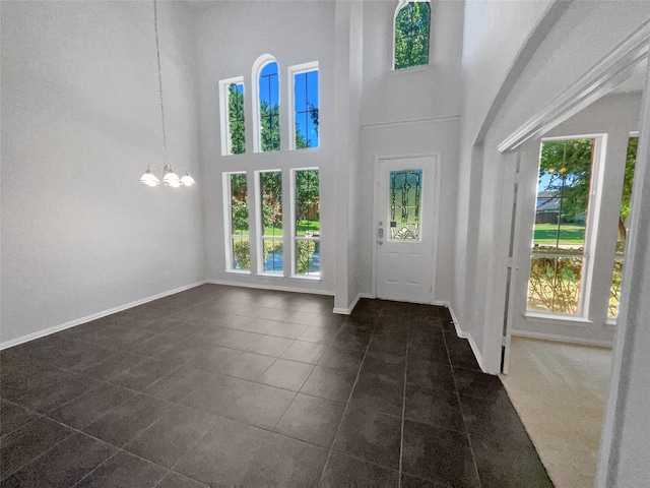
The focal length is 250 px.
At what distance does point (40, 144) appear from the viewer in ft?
9.95

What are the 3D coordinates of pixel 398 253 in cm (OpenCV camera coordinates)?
(125, 16, 433)

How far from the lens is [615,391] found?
0.78 m

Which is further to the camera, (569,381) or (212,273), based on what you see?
(212,273)

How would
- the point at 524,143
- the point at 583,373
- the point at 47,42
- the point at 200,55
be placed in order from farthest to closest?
1. the point at 200,55
2. the point at 47,42
3. the point at 583,373
4. the point at 524,143

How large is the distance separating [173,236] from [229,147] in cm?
214

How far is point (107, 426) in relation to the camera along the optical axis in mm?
1798

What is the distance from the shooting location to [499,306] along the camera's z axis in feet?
7.68

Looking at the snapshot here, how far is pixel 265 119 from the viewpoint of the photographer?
5.10 m

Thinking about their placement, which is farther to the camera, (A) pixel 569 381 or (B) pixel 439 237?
(B) pixel 439 237

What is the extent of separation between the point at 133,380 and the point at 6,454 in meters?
0.76

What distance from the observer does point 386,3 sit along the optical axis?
4098 millimetres

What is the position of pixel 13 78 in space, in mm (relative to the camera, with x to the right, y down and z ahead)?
(-3442, -1825, 2814)

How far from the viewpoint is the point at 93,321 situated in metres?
3.53

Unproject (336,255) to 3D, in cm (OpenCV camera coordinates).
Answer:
(17, 17, 378)

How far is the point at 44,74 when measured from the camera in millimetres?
3049

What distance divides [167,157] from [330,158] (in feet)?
9.77

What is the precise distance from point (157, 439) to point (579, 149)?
16.4ft

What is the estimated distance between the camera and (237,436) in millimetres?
1710

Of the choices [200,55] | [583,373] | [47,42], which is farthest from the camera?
[200,55]

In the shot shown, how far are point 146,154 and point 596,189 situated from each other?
6.38m

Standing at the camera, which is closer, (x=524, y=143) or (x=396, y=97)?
(x=524, y=143)

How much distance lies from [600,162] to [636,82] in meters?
0.81
